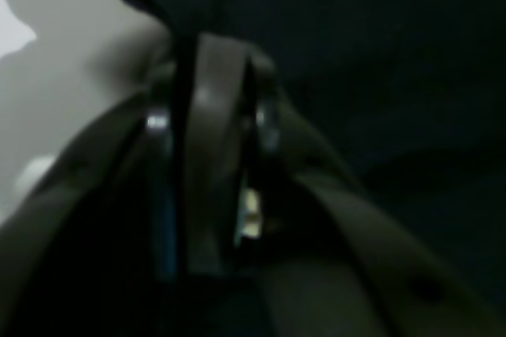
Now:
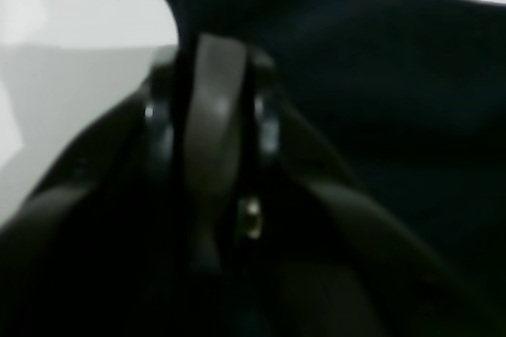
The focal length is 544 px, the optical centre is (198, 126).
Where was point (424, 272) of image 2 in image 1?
on the gripper
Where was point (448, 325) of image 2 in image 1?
on the gripper
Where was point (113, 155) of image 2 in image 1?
on the gripper
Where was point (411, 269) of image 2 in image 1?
on the gripper
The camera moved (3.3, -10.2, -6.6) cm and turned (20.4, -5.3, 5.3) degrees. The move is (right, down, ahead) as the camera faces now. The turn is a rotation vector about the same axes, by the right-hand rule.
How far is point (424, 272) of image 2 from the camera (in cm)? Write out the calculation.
Same point in image 1: it moves with the camera, so can't triangulate
Estimated depth ≈ 6.8 cm
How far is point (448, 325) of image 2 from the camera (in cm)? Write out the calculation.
Same point in image 1: it moves with the camera, so can't triangulate
Estimated depth ≈ 6.0 cm
